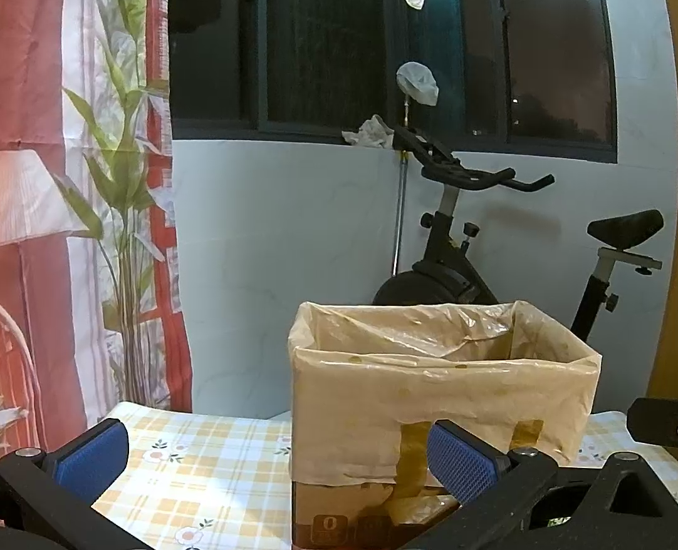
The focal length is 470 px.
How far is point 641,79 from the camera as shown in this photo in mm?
1201

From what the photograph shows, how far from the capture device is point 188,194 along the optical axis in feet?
4.18

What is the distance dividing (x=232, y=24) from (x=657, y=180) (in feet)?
4.98

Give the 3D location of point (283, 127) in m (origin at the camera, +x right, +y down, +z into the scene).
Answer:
(-0.187, -0.530, 1.612)

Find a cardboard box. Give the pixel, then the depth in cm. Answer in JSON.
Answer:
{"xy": [438, 390], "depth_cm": 38.2}

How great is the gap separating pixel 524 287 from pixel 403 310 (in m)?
1.22

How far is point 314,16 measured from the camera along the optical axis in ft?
5.68

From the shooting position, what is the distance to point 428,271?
1.59m

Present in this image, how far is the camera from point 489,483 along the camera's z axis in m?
0.10

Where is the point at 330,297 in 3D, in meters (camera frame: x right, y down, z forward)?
(-0.031, 0.084, 1.744)

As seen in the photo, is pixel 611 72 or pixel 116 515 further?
pixel 611 72

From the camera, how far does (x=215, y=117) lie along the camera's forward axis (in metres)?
1.49

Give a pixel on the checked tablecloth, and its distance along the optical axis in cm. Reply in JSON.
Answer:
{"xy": [199, 483], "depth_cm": 52.2}

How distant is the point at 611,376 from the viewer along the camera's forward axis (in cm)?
137.3

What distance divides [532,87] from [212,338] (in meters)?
1.49

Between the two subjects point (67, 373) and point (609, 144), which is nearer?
point (67, 373)

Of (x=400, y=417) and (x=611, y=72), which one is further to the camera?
(x=611, y=72)

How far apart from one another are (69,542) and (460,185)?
1362 mm

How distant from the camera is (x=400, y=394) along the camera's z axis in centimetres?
38.4
